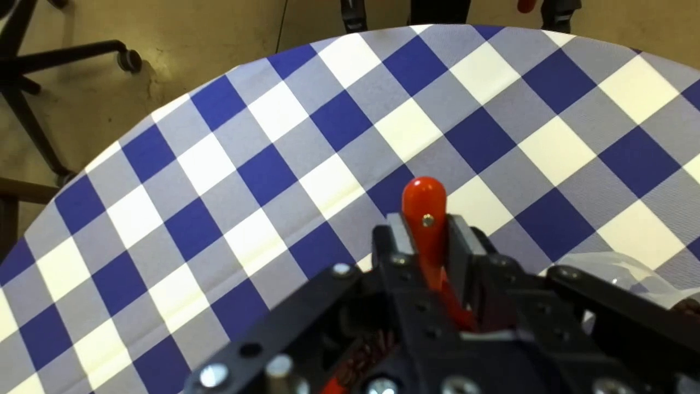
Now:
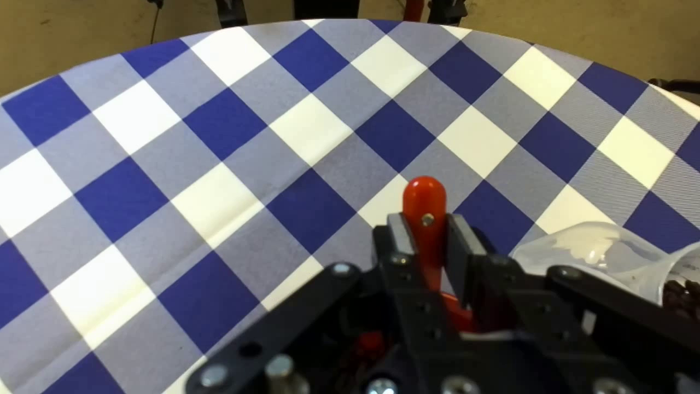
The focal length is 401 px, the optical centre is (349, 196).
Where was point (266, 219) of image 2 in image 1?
[365, 201]
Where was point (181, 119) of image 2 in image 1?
[309, 116]
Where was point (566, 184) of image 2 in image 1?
[638, 199]
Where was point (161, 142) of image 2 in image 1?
[294, 134]
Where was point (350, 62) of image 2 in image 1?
[448, 69]
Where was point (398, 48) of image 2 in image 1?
[496, 56]
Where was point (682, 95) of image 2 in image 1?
out of view
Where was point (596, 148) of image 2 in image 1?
[681, 166]
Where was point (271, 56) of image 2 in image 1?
[381, 61]
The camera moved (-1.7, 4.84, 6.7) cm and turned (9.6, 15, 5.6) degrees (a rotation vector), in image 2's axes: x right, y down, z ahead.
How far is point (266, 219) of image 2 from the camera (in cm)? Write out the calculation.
Match in image 1: (365, 201)
Lens distortion: small
Without the rotation = (365, 201) rotated by (-9.6, -15, -5.6) degrees = (262, 274)
Shift in y = 274 − 219 = 55 px
Pixels from centre = 274 − 196 = 78 px
Depth = (focal length × move down − pixels from centre × move ahead) / shift = (401 × 4.84 − 78 × 6.7) / 55 = (1940.84 − 522.6) / 55 = 1418.24 / 55 = 25.8 cm
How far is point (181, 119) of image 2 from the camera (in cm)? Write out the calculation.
Match in image 1: (309, 116)
Lens distortion: small
Without the rotation = (309, 116) rotated by (-9.6, -15, -5.6) degrees = (194, 191)
Shift in y = 191 − 119 = 72 px
Pixels from centre = 191 − 196 = -5 px
Depth = (focal length × move down − pixels from centre × move ahead) / shift = (401 × 4.84 − (-5) × 6.7) / 72 = (1940.84 − (-33.5)) / 72 = 1974.34 / 72 = 27.4 cm
